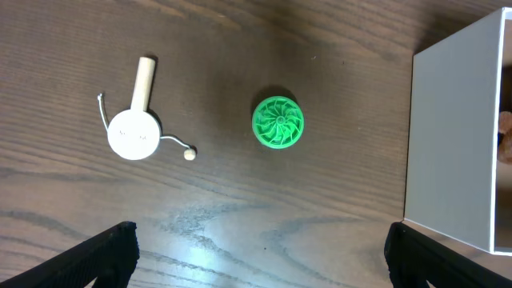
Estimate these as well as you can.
Quick one: the green spiral disc located at (x=278, y=117) narrower than 10 centimeters? (Y/N)
=> Y.
To bring the little rattle drum located at (x=134, y=130) to the green spiral disc located at (x=278, y=117), should the robot move it toward the left or the right side of the image?
=> Right.
